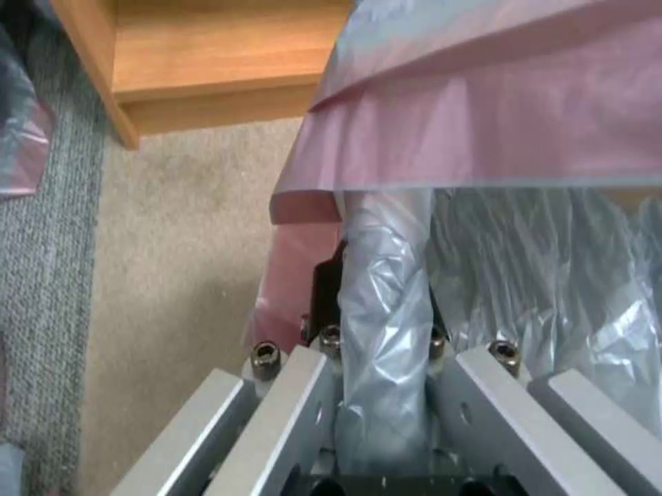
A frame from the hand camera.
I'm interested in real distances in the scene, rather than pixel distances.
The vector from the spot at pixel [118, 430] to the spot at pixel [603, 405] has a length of 38.8cm.
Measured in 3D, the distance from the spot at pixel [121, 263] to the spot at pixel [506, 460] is 41.4cm.
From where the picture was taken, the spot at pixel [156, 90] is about 37.8cm away.
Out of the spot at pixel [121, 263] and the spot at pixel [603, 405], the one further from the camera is the spot at pixel [121, 263].
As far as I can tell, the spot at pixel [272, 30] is 42.2cm from the camera.
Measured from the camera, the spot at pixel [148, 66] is 38.4cm away.
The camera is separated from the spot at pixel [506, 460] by 7.1cm.
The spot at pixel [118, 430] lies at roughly 33.1cm from the camera.
